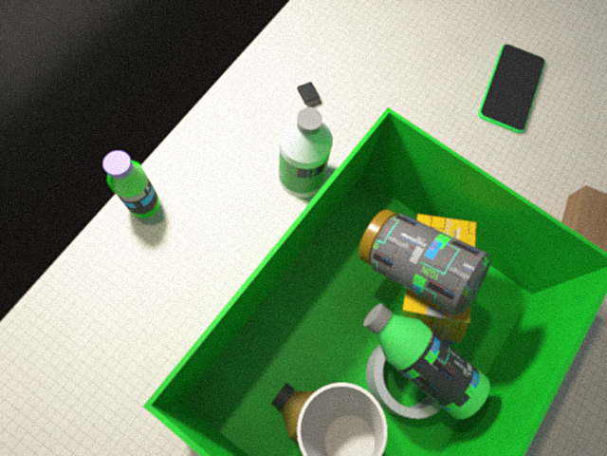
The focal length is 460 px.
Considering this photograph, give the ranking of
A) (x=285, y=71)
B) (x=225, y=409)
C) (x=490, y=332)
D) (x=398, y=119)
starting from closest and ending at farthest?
(x=398, y=119), (x=225, y=409), (x=490, y=332), (x=285, y=71)

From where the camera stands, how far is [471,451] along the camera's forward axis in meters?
0.501

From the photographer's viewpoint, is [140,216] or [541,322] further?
[140,216]

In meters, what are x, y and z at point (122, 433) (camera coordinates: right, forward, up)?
(-0.216, 0.554, -0.246)

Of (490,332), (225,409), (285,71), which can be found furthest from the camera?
(285,71)

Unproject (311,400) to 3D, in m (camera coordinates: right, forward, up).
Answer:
(0.008, 0.457, -0.170)

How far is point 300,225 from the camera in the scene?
49.4cm

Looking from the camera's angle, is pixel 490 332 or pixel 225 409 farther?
pixel 490 332

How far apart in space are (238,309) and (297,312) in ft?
0.456

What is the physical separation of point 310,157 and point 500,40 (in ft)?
1.522

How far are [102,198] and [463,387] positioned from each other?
0.703m

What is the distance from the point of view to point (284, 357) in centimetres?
59.3

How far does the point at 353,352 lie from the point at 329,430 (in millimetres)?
118

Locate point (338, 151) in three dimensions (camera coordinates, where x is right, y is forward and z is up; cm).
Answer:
(5.2, 70.0, 11.5)

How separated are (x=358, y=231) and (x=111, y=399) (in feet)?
1.260

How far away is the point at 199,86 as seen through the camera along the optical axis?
94.9 centimetres

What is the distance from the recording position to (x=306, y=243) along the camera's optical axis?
0.636m

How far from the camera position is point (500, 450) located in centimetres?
45.0

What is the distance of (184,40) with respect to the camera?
2.661ft

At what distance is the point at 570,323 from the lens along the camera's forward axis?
1.611 feet

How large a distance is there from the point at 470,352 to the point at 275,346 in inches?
10.16

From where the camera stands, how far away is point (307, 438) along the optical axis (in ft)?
1.495
